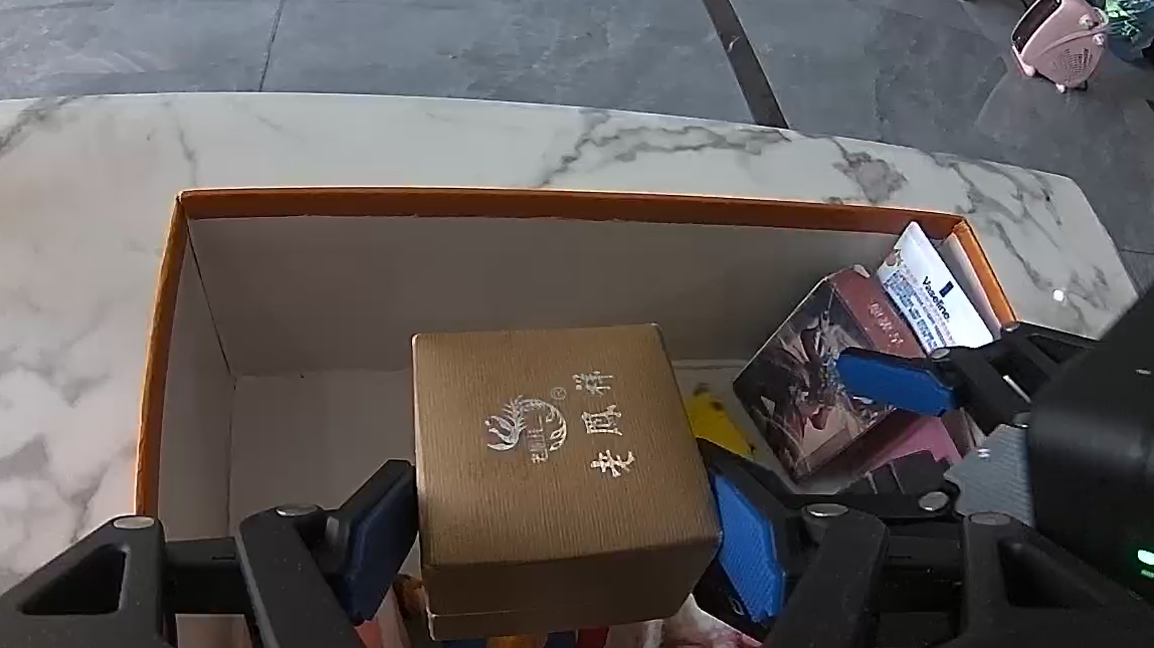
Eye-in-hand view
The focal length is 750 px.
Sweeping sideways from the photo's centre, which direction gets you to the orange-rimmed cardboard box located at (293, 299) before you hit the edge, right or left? left
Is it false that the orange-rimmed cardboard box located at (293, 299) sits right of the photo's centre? yes
